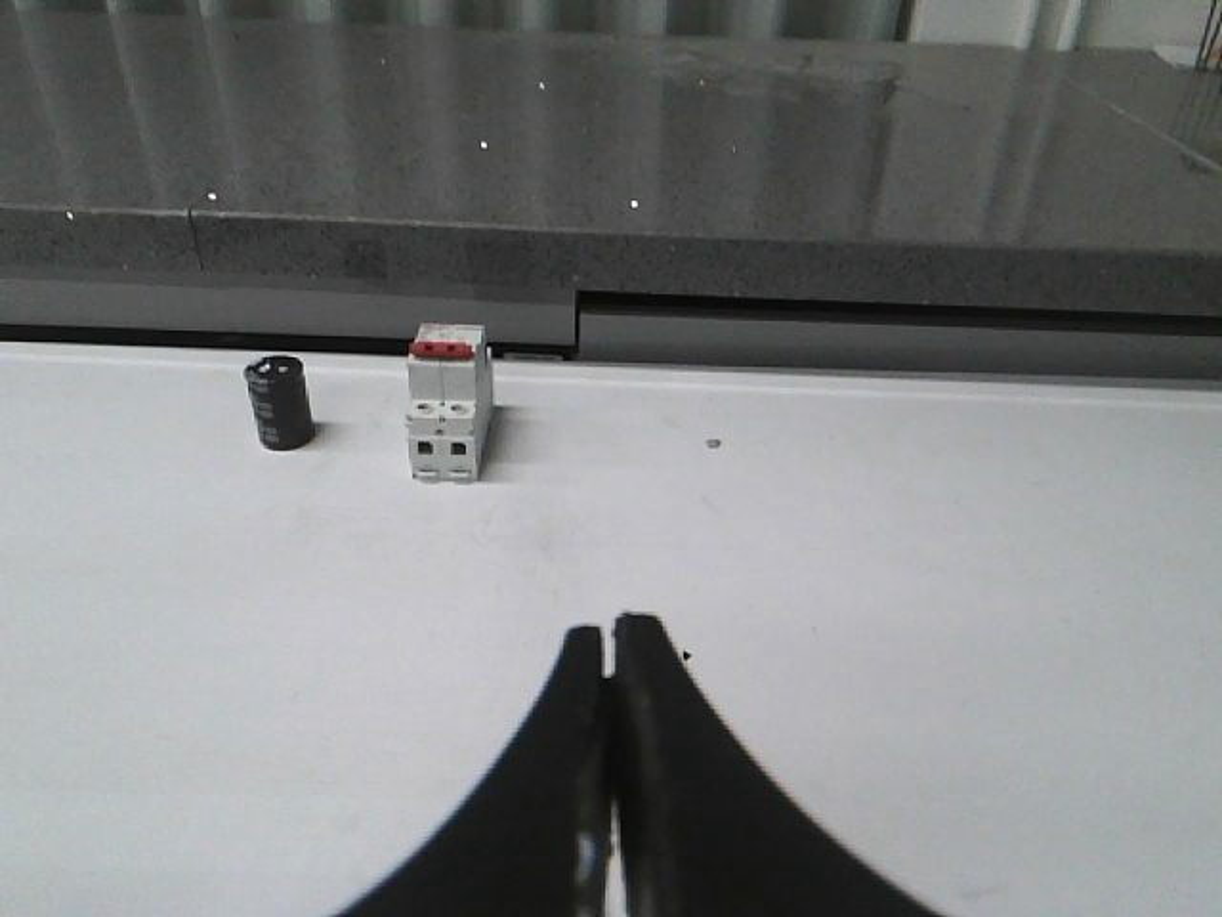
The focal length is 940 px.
Jaw opening for the small black cylinder located at [273, 377]? Use a full sentence.
Answer: The width of the small black cylinder located at [273, 377] is 0.027 meters.
What is the real-world size of the small black cylinder located at [273, 377] at its longest? Use a full sentence.
Answer: The estimate for the length of the small black cylinder located at [273, 377] is 0.052 meters.
